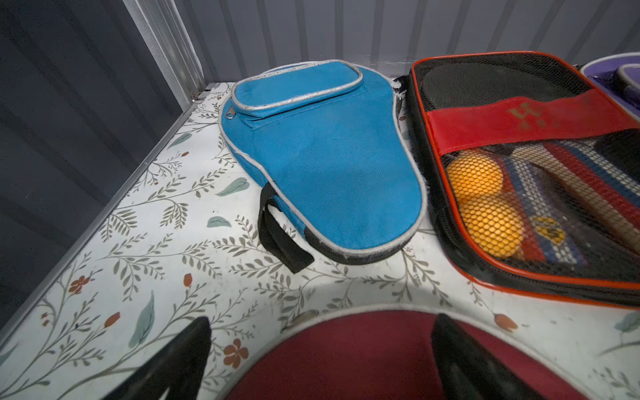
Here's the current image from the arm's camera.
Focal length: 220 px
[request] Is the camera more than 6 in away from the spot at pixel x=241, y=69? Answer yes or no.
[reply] Yes.
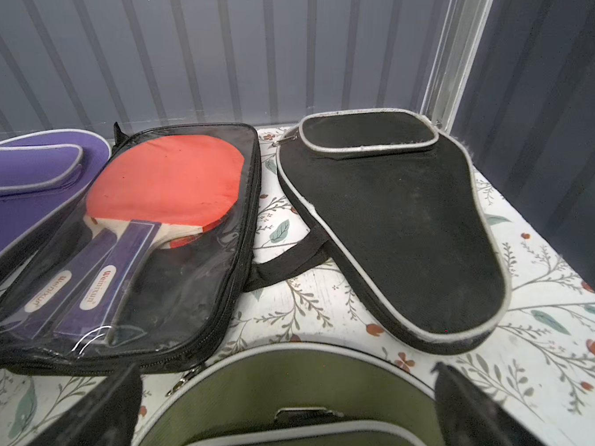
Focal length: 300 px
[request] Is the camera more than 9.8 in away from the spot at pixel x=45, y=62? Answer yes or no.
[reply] Yes.
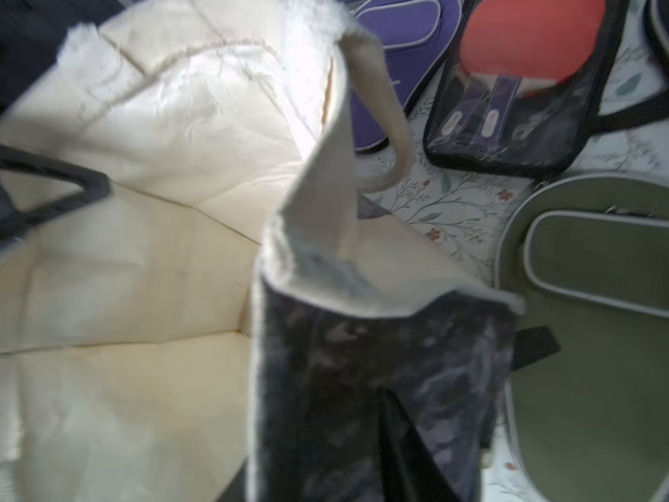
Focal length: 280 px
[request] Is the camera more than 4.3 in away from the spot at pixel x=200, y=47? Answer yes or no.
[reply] Yes.
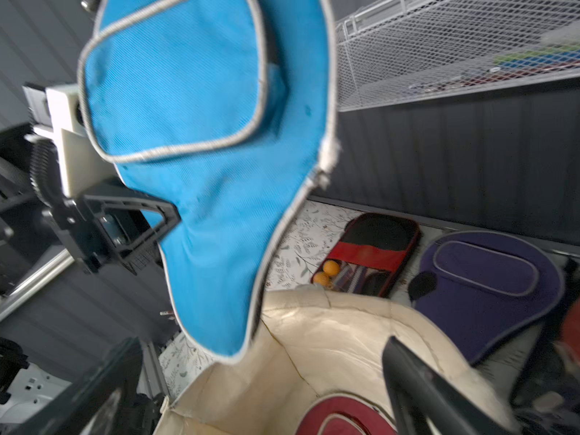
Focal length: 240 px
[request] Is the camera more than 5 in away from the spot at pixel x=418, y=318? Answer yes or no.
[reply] Yes.
